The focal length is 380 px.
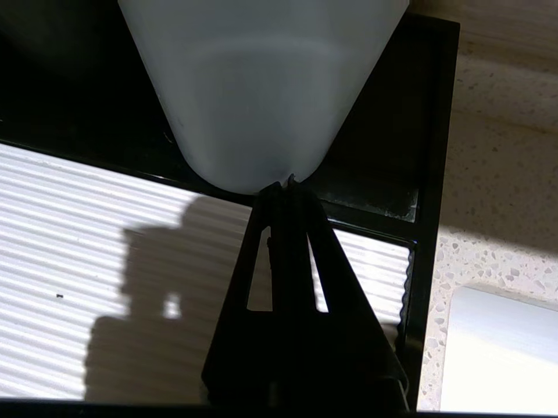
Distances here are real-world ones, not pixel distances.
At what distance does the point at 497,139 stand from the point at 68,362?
0.791 ft

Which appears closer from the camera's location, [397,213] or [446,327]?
[397,213]

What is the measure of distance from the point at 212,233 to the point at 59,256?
0.177 feet

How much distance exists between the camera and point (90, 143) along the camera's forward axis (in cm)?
14.4

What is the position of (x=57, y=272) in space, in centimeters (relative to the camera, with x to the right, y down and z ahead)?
(-7.6, 2.2, 12.6)

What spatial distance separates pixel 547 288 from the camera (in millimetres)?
206

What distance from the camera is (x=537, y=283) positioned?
207 millimetres

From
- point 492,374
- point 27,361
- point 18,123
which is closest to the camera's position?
point 27,361

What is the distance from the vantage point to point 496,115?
229mm

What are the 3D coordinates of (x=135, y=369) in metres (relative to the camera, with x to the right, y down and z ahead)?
(-0.048, 0.053, 0.122)

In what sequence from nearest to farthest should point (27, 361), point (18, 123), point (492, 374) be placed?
1. point (27, 361)
2. point (18, 123)
3. point (492, 374)

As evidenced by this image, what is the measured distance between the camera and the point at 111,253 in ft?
0.424

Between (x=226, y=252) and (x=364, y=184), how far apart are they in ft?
0.196

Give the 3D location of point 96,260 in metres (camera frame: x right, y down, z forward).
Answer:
(-0.064, 0.018, 0.128)

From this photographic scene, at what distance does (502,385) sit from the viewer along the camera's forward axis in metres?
0.193

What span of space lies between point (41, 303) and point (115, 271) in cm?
2.7

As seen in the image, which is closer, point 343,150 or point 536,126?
point 343,150

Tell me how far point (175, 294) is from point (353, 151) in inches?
3.48

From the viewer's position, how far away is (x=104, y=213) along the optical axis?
5.21 inches

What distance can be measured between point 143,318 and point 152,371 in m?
0.018

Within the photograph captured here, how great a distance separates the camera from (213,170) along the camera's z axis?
0.133 m

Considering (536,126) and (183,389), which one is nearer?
(183,389)

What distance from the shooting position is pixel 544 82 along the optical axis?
8.90 inches
